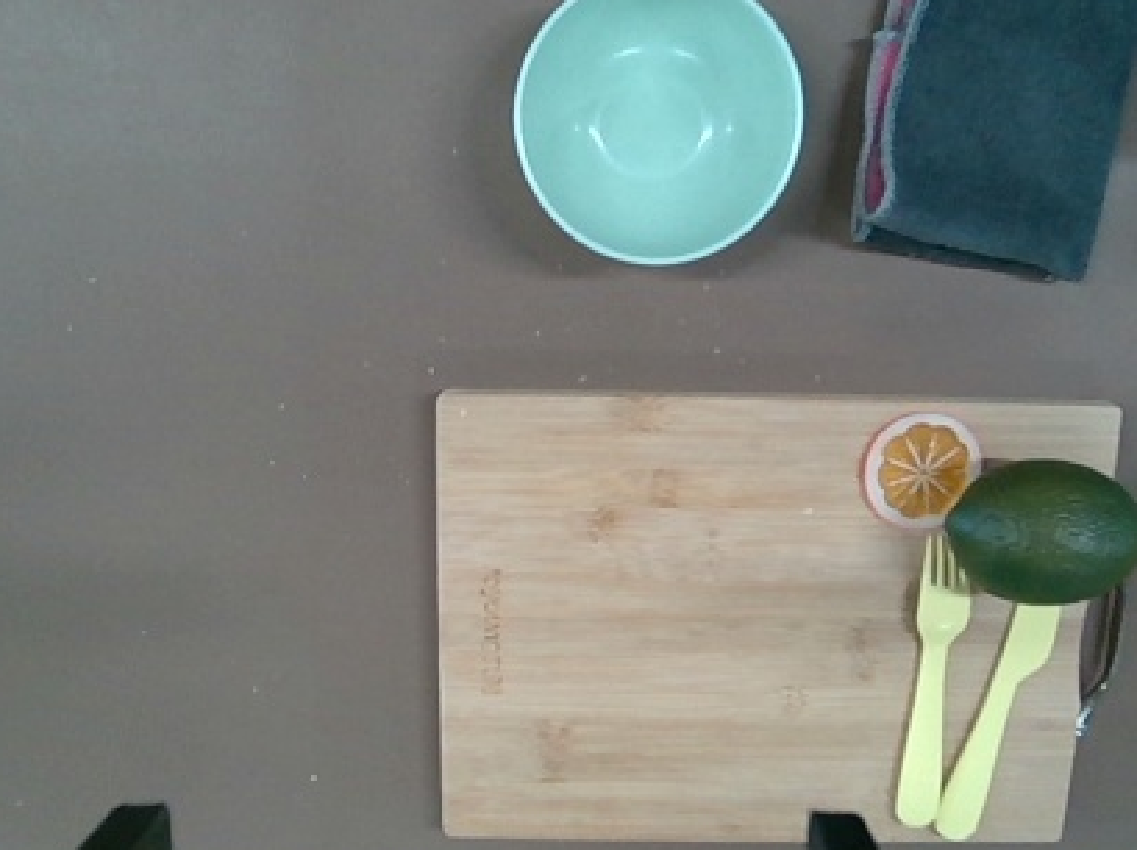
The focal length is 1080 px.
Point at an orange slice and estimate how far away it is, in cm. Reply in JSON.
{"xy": [918, 462], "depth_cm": 51.5}
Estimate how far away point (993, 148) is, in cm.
47.7
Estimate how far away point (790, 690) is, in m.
0.55
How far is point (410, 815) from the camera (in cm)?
57.9
